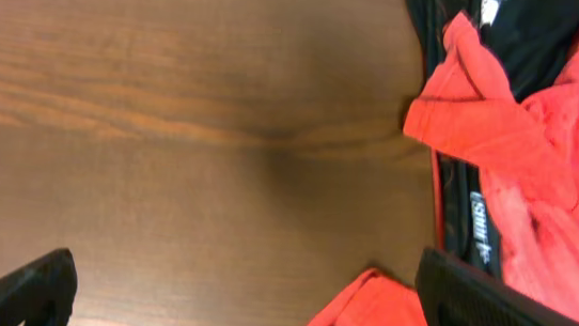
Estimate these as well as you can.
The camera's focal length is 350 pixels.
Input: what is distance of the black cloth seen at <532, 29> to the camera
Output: About 34.4 cm.
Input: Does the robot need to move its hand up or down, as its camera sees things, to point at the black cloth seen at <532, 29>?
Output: Up.
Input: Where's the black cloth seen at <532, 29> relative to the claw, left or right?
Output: Right.
